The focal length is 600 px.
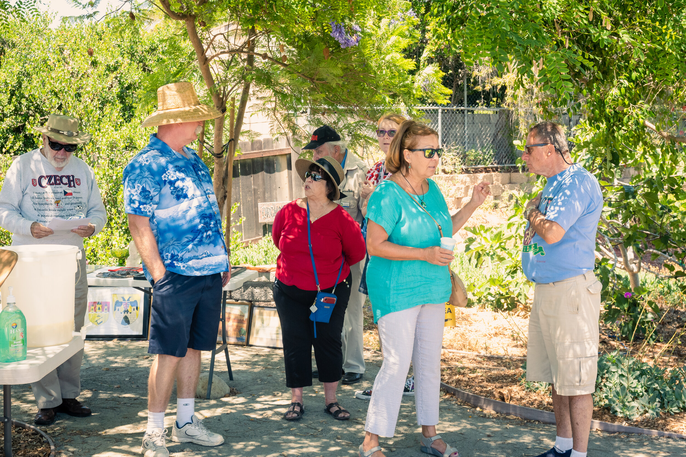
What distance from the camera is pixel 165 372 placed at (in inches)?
133

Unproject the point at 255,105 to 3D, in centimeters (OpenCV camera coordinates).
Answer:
(-76, -107, 523)

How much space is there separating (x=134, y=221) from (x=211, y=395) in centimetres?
176

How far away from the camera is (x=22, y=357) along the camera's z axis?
2.69 meters

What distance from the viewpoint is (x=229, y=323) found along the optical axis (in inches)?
236

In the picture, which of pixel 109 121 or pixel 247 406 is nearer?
pixel 247 406

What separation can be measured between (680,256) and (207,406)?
13.6 feet

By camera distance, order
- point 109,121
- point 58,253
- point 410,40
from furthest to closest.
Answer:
1. point 109,121
2. point 410,40
3. point 58,253

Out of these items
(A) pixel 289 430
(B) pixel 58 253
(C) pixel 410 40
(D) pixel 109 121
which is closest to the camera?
(B) pixel 58 253

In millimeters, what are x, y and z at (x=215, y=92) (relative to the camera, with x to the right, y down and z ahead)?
(-918, -981, 4316)

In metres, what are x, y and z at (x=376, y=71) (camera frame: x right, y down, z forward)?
(0.26, -1.22, 4.68)

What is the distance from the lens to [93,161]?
7.84m

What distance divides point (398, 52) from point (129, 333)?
3830 mm

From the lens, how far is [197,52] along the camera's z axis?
4.41 meters

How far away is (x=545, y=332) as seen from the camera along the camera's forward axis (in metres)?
3.34

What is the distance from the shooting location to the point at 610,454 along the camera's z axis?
11.4ft

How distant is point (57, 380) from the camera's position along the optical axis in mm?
3885

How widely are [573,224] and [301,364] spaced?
196cm

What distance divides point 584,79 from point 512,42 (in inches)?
56.0

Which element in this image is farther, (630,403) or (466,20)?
(630,403)

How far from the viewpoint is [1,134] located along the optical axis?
38.3 ft

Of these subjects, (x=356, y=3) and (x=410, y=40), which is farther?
(x=410, y=40)

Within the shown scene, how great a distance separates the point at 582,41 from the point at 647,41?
43cm
